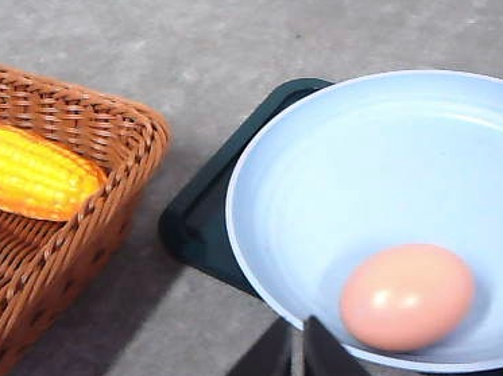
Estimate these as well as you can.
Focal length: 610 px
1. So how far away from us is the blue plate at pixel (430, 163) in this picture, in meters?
Roughly 0.34 m from the viewpoint.
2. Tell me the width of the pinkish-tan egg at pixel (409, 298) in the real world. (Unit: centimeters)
Best guess: 6 cm.
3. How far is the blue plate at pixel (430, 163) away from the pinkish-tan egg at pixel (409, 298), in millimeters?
Estimated: 118 mm.
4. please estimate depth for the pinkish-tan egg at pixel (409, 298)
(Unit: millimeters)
Roughly 245 mm from the viewpoint.
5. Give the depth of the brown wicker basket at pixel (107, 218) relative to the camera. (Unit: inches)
The brown wicker basket at pixel (107, 218) sits about 11 in away.
